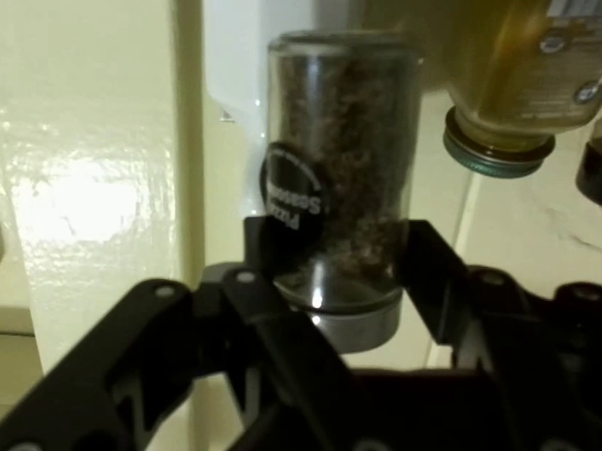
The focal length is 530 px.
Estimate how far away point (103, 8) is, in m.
0.21
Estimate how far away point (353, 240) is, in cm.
14.0
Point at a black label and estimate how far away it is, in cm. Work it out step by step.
Position in the image: (293, 185)
Edge pixels: (285, 145), (304, 246)
Apparent size = √((304 - 285)² + (246 - 145)²) = 103 px
True size ≈ 2.8 cm
Depth = focal length · true size / apparent size = 530 · 2.8 / 103 = 14.4 cm
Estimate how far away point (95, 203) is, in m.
0.26
